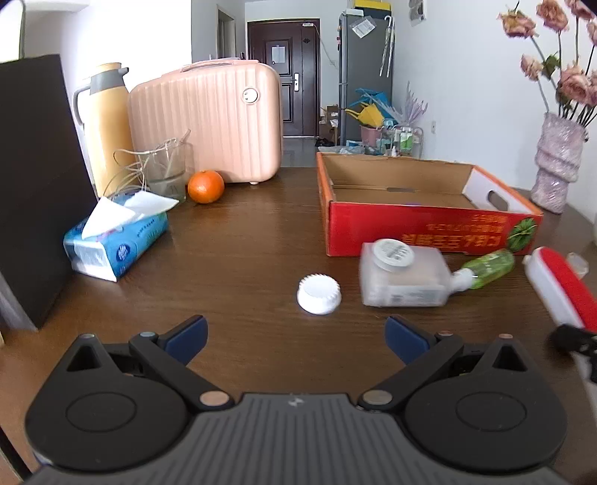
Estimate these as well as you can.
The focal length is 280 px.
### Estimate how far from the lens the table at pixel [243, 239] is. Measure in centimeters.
The table at pixel [243, 239] is at a depth of 36.7cm.

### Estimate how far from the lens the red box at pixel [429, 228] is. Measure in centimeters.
The red box at pixel [429, 228] is at a depth of 30.2cm.

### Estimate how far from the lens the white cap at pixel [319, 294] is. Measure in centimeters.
The white cap at pixel [319, 294] is at a depth of 25.7cm.

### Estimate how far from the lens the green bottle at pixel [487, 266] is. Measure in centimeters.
The green bottle at pixel [487, 266] is at a depth of 26.0cm.

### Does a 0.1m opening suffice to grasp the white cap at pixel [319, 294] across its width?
Yes.

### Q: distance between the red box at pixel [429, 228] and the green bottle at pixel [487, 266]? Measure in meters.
The actual distance between the red box at pixel [429, 228] and the green bottle at pixel [487, 266] is close to 0.084m.

